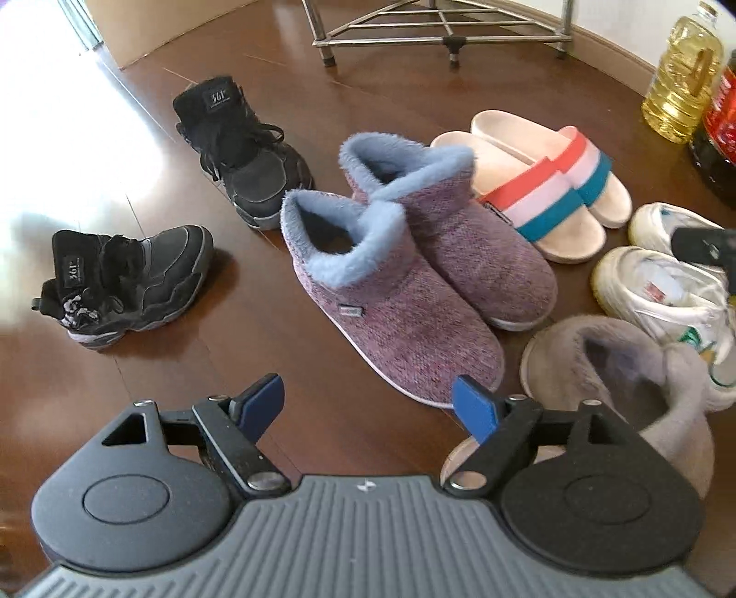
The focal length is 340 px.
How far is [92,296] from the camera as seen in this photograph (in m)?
0.31

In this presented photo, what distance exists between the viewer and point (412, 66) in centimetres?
49.6

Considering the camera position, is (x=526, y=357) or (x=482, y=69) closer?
(x=526, y=357)

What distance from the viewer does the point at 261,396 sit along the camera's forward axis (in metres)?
0.12

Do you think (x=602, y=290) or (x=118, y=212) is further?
(x=118, y=212)

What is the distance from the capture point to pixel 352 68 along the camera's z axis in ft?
1.71

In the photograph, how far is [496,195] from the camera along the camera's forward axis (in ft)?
1.05

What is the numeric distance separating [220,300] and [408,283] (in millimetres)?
242

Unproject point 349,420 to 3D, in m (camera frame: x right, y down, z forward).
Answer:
(-0.021, 0.109, 0.303)

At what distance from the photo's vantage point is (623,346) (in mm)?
206

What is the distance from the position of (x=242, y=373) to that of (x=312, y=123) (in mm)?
371

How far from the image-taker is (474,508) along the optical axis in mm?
52

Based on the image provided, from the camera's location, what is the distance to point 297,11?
0.74 meters

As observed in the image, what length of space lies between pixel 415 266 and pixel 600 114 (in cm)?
46.5

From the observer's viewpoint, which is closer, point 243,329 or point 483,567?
point 483,567

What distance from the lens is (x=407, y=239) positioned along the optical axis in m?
0.23

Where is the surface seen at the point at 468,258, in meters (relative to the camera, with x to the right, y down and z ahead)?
(0.077, -0.035, 0.266)

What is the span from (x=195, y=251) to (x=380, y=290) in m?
0.24

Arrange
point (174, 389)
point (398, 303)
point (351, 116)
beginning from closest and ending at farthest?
point (398, 303)
point (174, 389)
point (351, 116)

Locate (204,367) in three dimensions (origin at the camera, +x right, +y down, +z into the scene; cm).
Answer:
(-18.8, 7.4, 34.8)

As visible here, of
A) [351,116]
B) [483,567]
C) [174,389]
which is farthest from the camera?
[351,116]

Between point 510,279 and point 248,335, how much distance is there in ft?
0.88

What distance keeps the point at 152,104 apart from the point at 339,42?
551 mm
